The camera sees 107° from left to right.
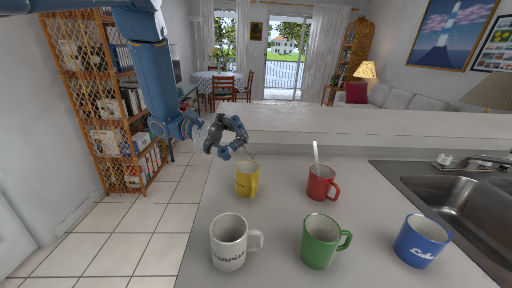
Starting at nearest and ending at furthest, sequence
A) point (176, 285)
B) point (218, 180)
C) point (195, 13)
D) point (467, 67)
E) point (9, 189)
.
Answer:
point (176, 285) → point (218, 180) → point (9, 189) → point (467, 67) → point (195, 13)

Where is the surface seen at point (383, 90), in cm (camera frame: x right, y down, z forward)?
(230.7, -96.8, 348.2)

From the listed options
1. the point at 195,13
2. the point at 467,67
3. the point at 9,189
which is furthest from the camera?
the point at 195,13

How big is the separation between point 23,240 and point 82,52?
126.9cm

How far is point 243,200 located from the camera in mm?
607

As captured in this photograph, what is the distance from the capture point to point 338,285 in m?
0.401

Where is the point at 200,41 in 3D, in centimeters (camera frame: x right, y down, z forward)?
(-134.0, -247.4, 464.4)

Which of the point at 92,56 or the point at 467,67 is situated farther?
the point at 467,67

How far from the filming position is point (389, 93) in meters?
3.342

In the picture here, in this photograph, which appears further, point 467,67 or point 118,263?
point 467,67

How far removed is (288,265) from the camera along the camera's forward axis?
432 millimetres

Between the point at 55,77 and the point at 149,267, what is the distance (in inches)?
57.40

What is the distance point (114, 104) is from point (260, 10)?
166.09 inches

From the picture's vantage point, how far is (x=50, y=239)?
1.346m

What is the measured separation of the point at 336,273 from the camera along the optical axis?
1.385 feet

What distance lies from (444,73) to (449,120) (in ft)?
7.884

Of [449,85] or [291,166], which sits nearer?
[291,166]

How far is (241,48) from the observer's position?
465.7cm

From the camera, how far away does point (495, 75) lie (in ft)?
5.858

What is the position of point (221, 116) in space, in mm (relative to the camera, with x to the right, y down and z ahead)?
(-82, -65, 458)

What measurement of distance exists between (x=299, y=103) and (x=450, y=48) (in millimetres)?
3052

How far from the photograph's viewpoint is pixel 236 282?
39.5 cm

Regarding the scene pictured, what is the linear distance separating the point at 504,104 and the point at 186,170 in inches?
123.69
